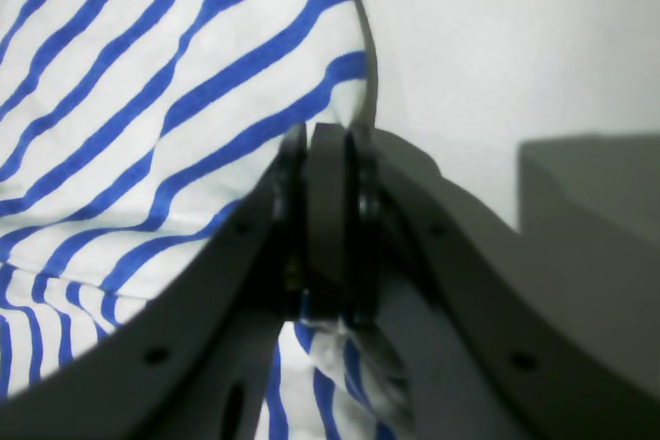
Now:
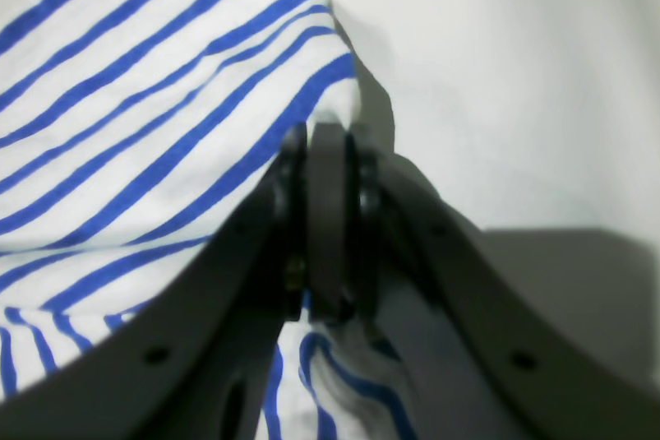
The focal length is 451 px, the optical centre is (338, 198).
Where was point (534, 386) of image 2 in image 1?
on the gripper
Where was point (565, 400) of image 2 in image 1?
on the gripper
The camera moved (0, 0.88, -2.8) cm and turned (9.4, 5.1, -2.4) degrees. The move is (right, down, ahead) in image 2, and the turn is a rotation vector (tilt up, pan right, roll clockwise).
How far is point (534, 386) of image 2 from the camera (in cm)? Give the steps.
Same point in image 1: it moves with the camera, so can't triangulate
Depth: about 5.4 cm
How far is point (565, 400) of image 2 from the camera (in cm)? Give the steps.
Same point in image 1: it moves with the camera, so can't triangulate
Depth: about 5.2 cm
